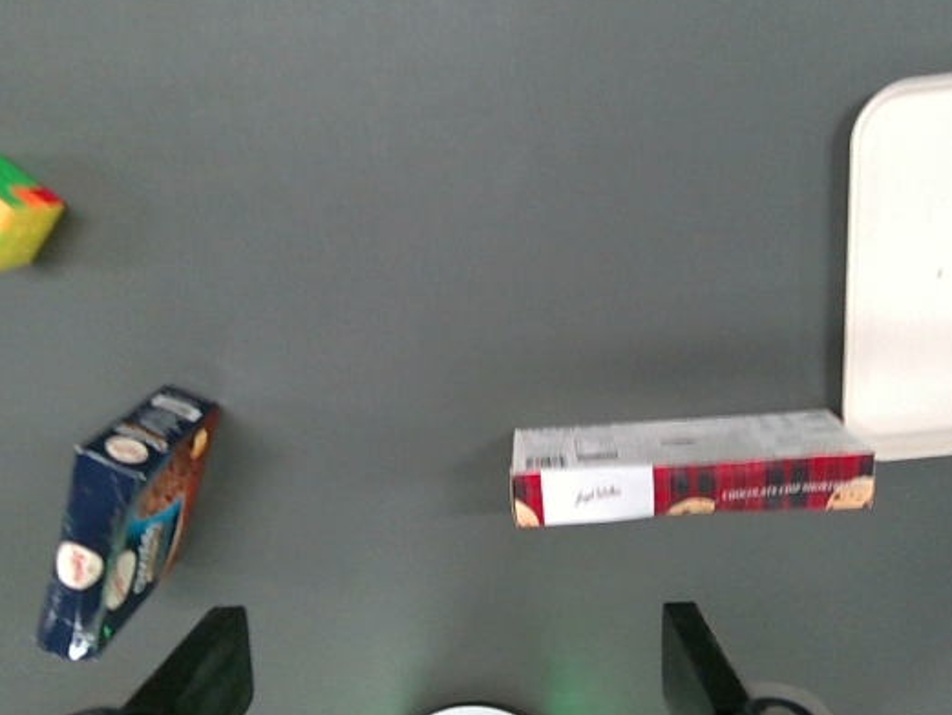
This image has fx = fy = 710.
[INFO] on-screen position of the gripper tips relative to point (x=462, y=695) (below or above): Above
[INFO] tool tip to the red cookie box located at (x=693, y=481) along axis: 29.2 centimeters
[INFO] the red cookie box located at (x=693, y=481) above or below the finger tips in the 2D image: Above
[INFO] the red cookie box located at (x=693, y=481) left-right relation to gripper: Right
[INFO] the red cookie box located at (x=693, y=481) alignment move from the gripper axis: 13.9 centimeters to the right / 6.4 centimeters down
